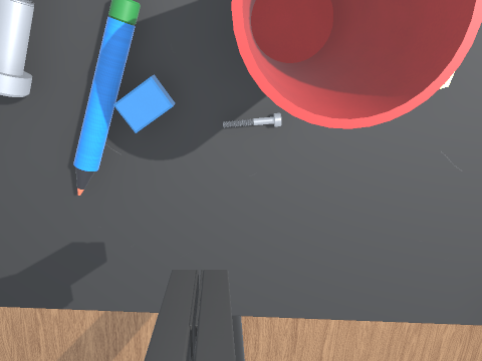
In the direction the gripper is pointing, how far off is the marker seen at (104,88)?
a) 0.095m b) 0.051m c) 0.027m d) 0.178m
a)
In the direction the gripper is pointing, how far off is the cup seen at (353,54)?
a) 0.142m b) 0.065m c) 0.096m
b)
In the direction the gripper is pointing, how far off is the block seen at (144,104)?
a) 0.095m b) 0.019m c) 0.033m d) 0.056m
a)
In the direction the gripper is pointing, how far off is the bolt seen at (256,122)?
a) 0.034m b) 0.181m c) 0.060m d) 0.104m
d)
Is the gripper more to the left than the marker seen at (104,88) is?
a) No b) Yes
a)
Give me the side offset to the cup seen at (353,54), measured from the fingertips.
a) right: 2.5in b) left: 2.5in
a)
